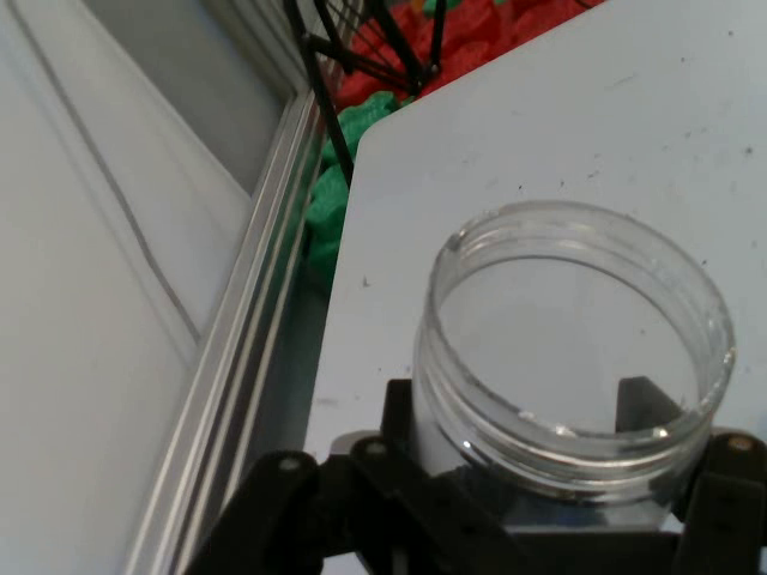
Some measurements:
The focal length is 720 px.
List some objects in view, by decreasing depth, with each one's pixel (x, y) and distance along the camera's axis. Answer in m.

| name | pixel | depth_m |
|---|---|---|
| red plastic bag | [368, 37] | 1.199 |
| red plastic bag | [356, 88] | 1.082 |
| red plastic bag | [471, 20] | 1.013 |
| green plastic bag | [354, 121] | 1.003 |
| red plastic bag | [507, 40] | 0.949 |
| red plastic bag | [469, 56] | 0.947 |
| black metal stand | [399, 44] | 0.932 |
| green plastic bag | [321, 258] | 0.908 |
| green plastic bag | [325, 217] | 0.887 |

